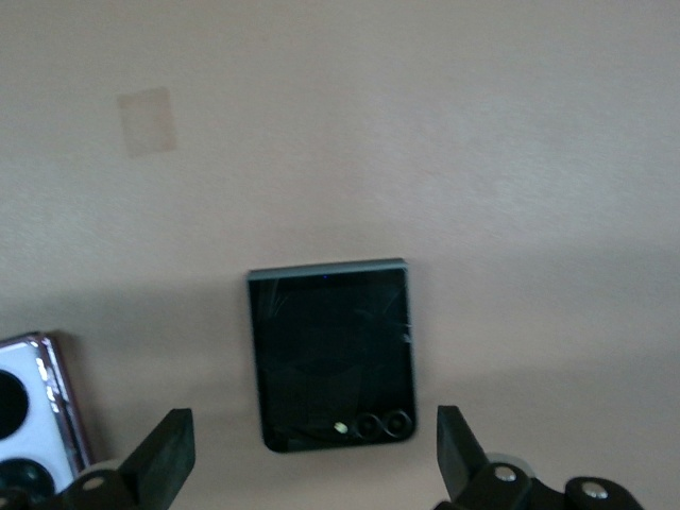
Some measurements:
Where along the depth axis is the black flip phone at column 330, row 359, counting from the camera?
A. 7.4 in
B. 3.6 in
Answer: A.
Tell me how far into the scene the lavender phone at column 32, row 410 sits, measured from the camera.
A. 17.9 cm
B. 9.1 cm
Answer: A.
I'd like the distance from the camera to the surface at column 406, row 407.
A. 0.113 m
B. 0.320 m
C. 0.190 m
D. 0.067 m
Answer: C.
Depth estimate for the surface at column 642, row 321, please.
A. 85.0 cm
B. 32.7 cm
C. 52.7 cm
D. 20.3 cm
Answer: D.
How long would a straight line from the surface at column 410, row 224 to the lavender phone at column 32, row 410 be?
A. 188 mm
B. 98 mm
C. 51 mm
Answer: A.
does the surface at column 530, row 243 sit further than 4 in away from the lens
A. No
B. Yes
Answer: B.
